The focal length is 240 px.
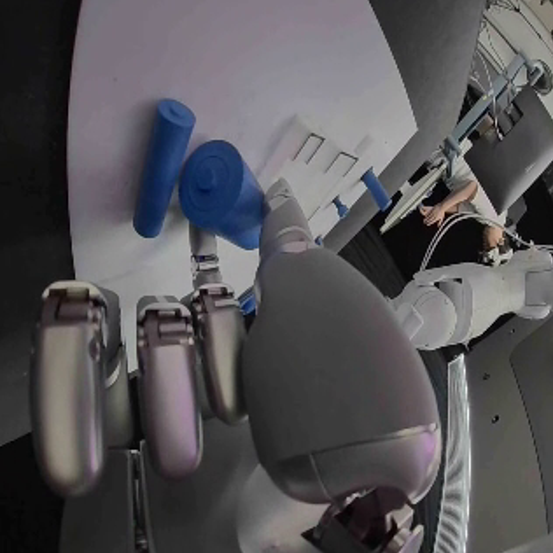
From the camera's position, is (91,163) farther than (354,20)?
No

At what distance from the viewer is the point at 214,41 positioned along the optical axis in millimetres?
64

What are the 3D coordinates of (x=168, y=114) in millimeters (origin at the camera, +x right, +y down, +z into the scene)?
(-34, -41, 62)

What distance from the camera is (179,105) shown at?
0.219 feet

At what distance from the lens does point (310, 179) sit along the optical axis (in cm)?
16.2

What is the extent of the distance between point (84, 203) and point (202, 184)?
0.168ft

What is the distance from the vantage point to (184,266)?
169 millimetres

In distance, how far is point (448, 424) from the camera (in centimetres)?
181.3

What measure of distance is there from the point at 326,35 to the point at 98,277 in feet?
0.522

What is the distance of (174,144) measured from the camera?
68 mm

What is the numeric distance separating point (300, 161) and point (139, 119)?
0.323 ft

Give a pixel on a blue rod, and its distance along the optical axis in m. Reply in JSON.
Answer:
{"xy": [163, 167], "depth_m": 0.072}

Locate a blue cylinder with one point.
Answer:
(219, 191)

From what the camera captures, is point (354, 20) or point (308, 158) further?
point (308, 158)

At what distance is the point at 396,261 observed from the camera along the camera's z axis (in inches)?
83.37

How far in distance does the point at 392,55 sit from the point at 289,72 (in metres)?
0.104

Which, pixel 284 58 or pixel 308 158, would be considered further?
pixel 308 158

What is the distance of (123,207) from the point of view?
0.091m

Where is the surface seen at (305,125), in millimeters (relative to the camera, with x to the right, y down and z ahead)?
(17, -70, 124)
